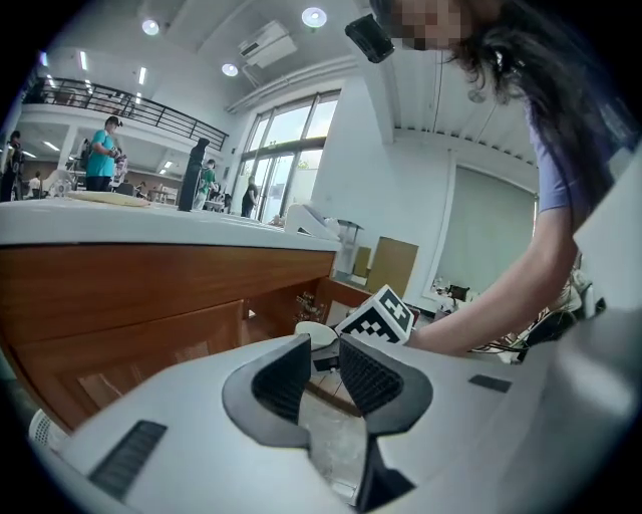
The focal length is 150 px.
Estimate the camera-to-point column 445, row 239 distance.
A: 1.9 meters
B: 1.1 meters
A: 1.9 meters
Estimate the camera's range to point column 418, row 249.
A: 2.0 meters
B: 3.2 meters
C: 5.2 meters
A: 2.0 meters
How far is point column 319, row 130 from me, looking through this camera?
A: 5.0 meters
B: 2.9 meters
B: 2.9 meters
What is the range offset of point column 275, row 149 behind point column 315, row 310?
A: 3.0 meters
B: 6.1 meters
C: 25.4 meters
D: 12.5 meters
A: 3.0 meters
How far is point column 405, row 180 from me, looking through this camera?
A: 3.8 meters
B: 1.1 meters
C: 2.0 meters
C: 2.0 meters
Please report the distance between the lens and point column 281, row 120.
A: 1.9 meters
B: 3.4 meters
B: 3.4 meters
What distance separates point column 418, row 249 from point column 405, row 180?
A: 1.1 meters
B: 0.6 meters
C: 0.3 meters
A: 1.1 meters
